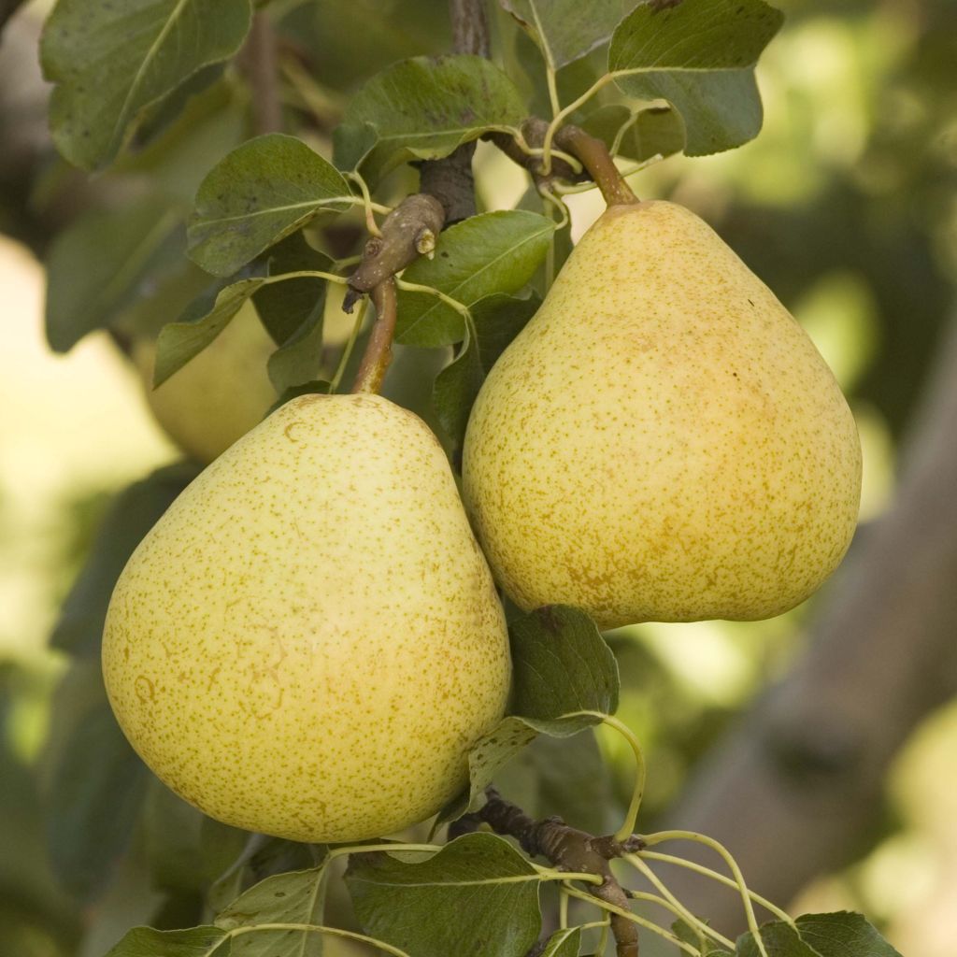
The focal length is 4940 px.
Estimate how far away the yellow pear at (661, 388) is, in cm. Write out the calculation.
Edges: (656, 200), (656, 622)
Physical span ≈ 7.8 cm
Span in pixels = 622 - 200 = 422 px
Depth = focal length · physical span / span in pixels = 4940 · 7.8 / 422 = 91.3 cm
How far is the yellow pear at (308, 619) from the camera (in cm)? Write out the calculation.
Edges: (311, 394), (311, 844)
Physical span ≈ 8.2 cm
Span in pixels = 844 - 394 = 450 px
Depth = focal length · physical span / span in pixels = 4940 · 8.2 / 450 = 90.0 cm
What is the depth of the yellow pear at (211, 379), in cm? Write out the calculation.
Edges: (144, 394), (275, 345)
Physical span ≈ 3.1 cm
Span in pixels = √((275 - 144)² + (394 - 345)²) = 140 px
Depth = focal length · physical span / span in pixels = 4940 · 3.1 / 140 = 109.4 cm
